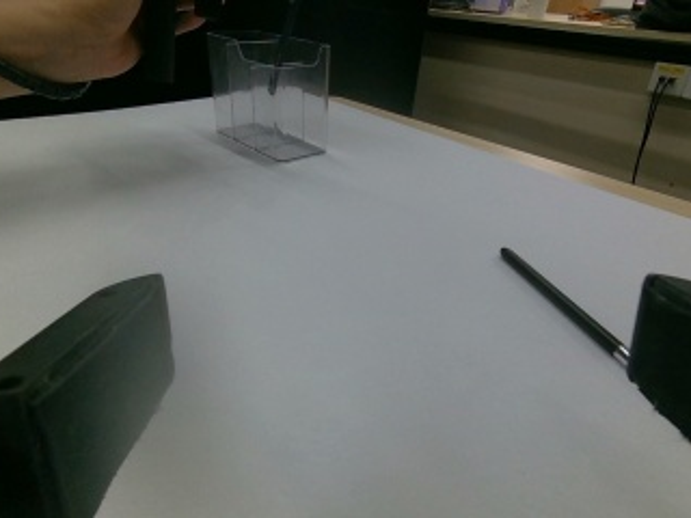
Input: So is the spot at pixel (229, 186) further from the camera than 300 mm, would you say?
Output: Yep.
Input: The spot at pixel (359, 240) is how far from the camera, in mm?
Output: About 314 mm from the camera.
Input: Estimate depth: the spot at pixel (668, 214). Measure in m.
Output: The depth is 0.37 m.
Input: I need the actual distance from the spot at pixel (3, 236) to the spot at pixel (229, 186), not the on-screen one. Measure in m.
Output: My estimate is 0.16 m.
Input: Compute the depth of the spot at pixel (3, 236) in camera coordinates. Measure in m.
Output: That's 0.31 m.
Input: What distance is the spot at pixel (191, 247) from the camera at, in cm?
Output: Maybe 30 cm.
